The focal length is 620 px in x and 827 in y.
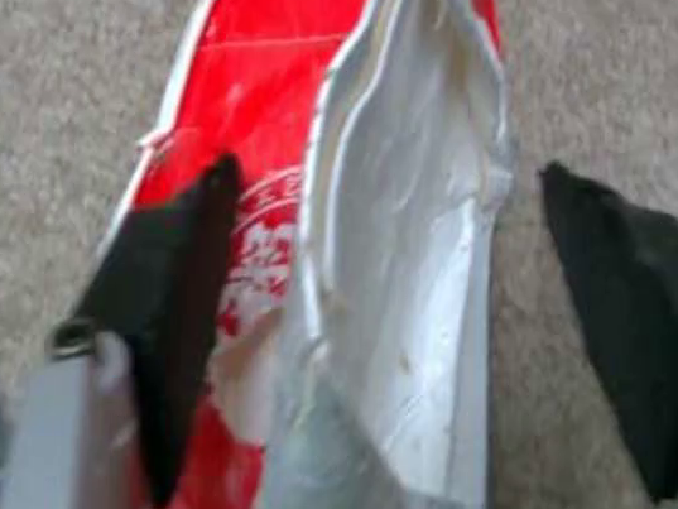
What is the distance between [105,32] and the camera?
0.180 m

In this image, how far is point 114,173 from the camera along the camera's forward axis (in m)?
0.163

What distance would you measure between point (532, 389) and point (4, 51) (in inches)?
6.35

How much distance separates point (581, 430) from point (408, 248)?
0.174 ft

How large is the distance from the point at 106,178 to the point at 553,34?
0.438 ft

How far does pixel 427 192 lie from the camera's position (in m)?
0.132

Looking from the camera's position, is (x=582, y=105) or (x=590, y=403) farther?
(x=582, y=105)

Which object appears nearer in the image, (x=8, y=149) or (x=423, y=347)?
(x=423, y=347)

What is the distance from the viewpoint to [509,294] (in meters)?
0.153

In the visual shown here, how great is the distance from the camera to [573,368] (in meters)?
0.146

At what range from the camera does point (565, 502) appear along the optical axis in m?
0.136

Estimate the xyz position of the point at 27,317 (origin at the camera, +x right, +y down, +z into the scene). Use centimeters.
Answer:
(-7.5, 1.1, 14.8)

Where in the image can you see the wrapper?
[336,229]

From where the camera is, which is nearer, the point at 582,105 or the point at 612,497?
the point at 612,497

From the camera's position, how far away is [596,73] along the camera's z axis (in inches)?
7.02

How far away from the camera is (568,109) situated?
17.3cm

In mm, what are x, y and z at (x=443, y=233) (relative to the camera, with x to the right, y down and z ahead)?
(24, -4, 139)

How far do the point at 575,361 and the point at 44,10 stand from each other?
0.167 meters
